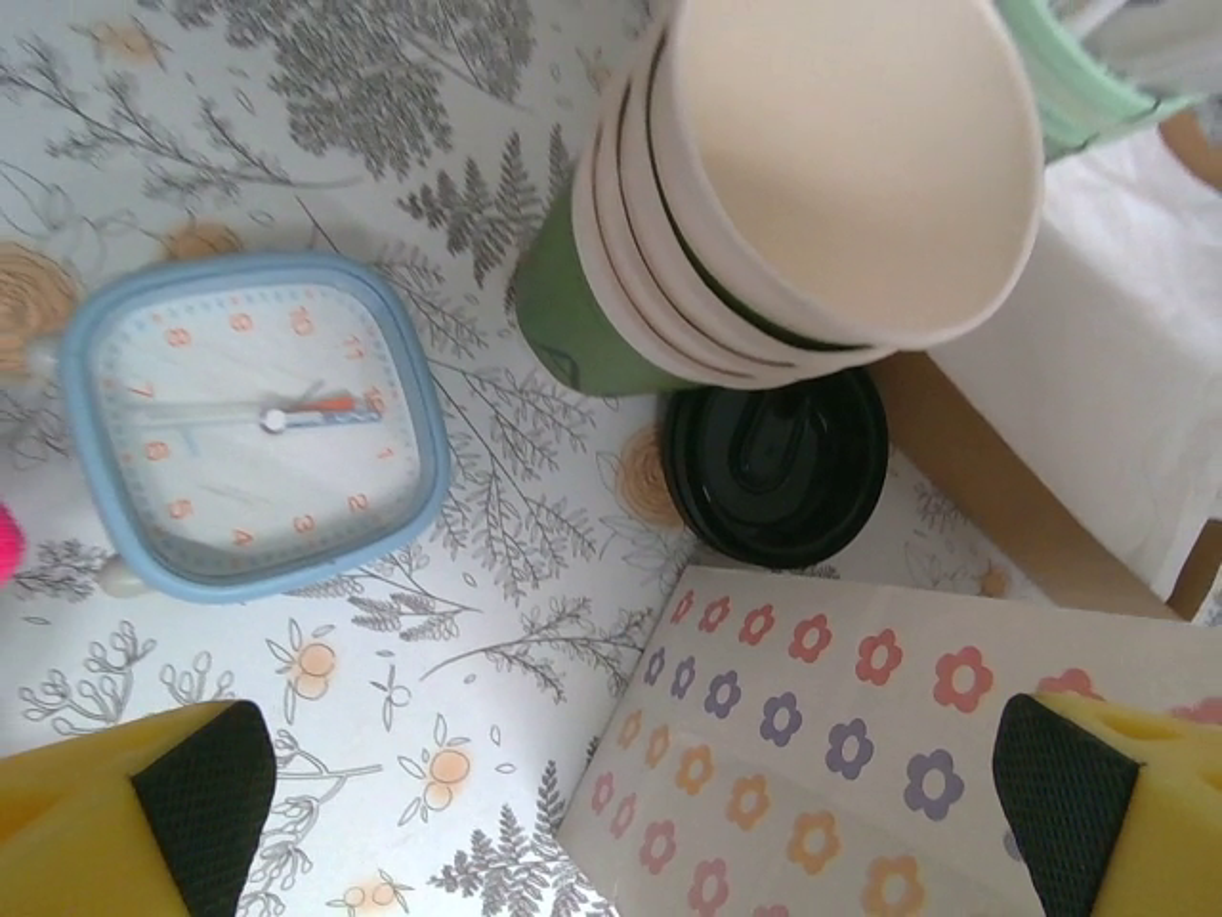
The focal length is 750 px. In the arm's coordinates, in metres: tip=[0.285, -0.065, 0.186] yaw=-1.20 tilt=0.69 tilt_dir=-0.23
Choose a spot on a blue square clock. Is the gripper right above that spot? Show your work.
Blue square clock: pixel (258, 426)
Going straight down, the gripper lands at: (413, 611)
Offset right in the image ≈ -0.048 m
Offset up in the image ≈ 0.056 m
Image right, in the arm's axes = (cos(yaw), sin(yaw)) = (cos(-1.20), sin(-1.20)) = (0.362, -0.932)
Image up, in the arm's axes = (-sin(yaw), cos(yaw)) = (0.932, 0.362)
Move = offset right × image right + offset up × image up = -0.048 × (0.362, -0.932) + 0.056 × (0.932, 0.362) = (0.035, 0.065) m
New position = tip + move = (0.285, -0.065) + (0.035, 0.065) = (0.320, 0.000) m
Distance to move = √(0.035² + 0.065²) = 0.074 m
Lined up (within 0.02 m)? 0.074 ≥ 0.02, so no
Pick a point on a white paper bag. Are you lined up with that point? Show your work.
White paper bag: pixel (898, 726)
Going straight down, the gripper lands at: (413, 611)
Offset right in the image ≈ 0.089 m
Offset up in the image ≈ -0.020 m
Image right, in the arm's axes = (cos(yaw), sin(yaw)) = (cos(-1.20), sin(-1.20)) = (0.362, -0.932)
Image up, in the arm's axes = (-sin(yaw), cos(yaw)) = (0.932, 0.362)
Move = offset right × image right + offset up × image up = 0.089 × (0.362, -0.932) + (-0.020) × (0.932, 0.362) = (0.014, -0.090) m
New position = tip + move = (0.285, -0.065) + (0.014, -0.090) = (0.299, -0.155) m
Distance to move = √(0.014² + (-0.090)²) = 0.091 m
Lined up (within 0.02 m)? 0.091 ≥ 0.02, so no
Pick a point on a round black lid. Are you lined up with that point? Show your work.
Round black lid: pixel (774, 465)
Going straight down, the gripper lands at: (413, 611)
Offset right in the image ≈ 0.135 m
Offset up in the image ≈ 0.051 m
Image right, in the arm's axes = (cos(yaw), sin(yaw)) = (cos(-1.20), sin(-1.20)) = (0.362, -0.932)
Image up, in the arm's axes = (-sin(yaw), cos(yaw)) = (0.932, 0.362)
Move = offset right × image right + offset up × image up = 0.135 × (0.362, -0.932) + 0.051 × (0.932, 0.362) = (0.096, -0.107) m
New position = tip + move = (0.285, -0.065) + (0.096, -0.107) = (0.381, -0.172) m
Distance to move = √(0.096² + (-0.107)²) = 0.144 m
Lined up (within 0.02 m)? 0.144 ≥ 0.02, so no
